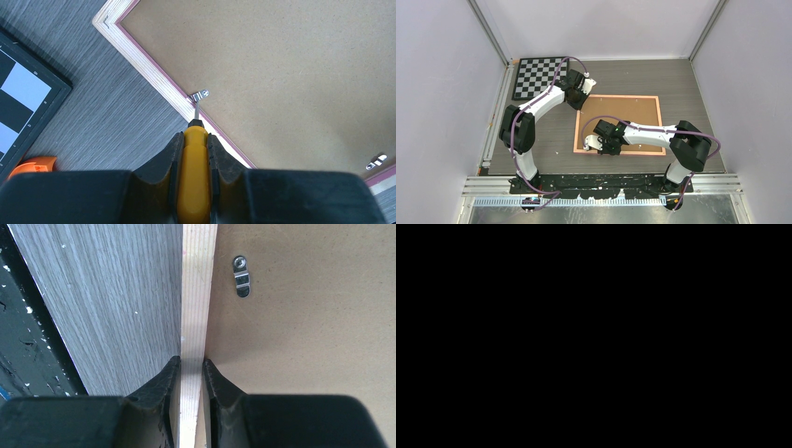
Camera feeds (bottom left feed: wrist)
Q1. How much distance separates the camera from the black base rail at (18, 340) in cm? Return JSON.
A1. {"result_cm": 15}

Q2. Is pixel (328, 380) located more distant from the camera compared to pixel (25, 254)? Return JSON.
A2. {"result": true}

Q3. Who is nearer to the camera, pixel (186, 412) or pixel (19, 315)? Return JSON.
A3. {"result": "pixel (19, 315)"}

Q4. Between the black base rail at (18, 340) and pixel (223, 285), what's the distance in cm? Return JSON.
A4. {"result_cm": 15}

Q5. So how much further back is pixel (377, 344) than pixel (223, 285), then in cm? Return JSON.
A5. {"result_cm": 3}

Q6. How far away does pixel (248, 366) sit from the point where this was shot in cm? Return JSON.
A6. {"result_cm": 16}

Q7. Measure the straight-line distance from pixel (328, 380) to pixel (186, 412). (Unit: cm) Return JSON.
A7. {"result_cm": 12}

Q8. Measure the straight-line distance from pixel (19, 315) to pixel (248, 366). (Unit: cm) Return JSON.
A8. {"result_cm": 16}

